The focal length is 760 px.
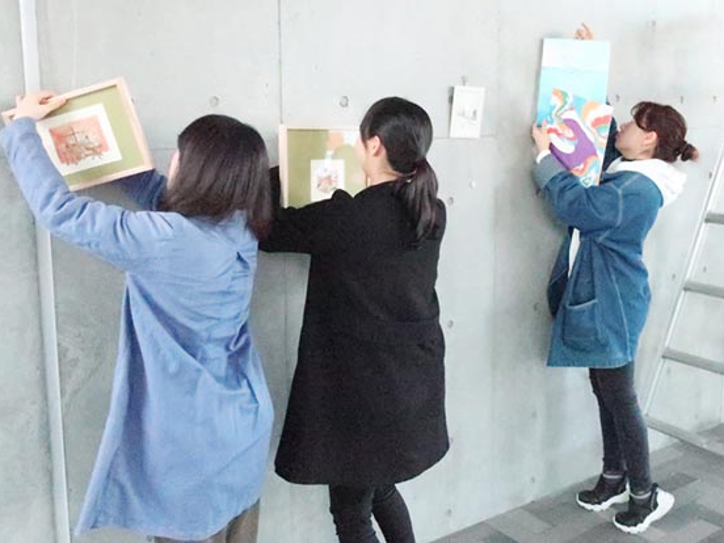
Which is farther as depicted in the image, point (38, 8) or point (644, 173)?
point (644, 173)

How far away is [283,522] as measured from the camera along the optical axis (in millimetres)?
2140

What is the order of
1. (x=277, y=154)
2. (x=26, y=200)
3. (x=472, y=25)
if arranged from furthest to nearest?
(x=472, y=25), (x=277, y=154), (x=26, y=200)

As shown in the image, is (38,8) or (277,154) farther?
(277,154)

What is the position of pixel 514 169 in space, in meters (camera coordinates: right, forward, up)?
(0.50, 2.52, 0.34)

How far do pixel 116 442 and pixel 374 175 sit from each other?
0.82 m

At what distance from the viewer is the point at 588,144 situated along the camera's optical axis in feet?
8.19

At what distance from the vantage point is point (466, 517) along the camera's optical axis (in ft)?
8.51

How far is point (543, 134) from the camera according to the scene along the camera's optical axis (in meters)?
2.48

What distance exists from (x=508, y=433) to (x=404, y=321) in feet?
3.40

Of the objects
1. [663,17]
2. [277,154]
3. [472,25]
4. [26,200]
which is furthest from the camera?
[663,17]

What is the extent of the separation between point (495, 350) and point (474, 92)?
2.80 feet

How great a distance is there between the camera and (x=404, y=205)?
1736 millimetres

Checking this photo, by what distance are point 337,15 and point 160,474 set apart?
1.25 metres

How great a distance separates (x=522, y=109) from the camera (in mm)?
2503

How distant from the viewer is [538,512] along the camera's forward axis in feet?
8.96

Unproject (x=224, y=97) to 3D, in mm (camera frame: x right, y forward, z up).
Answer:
(-336, 1865, 426)

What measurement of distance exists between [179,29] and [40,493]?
43.5 inches

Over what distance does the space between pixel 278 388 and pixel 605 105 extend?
4.71ft

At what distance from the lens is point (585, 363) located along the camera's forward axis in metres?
2.55

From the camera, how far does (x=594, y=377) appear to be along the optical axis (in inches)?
104

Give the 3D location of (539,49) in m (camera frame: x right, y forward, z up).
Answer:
(0.58, 2.51, 0.73)
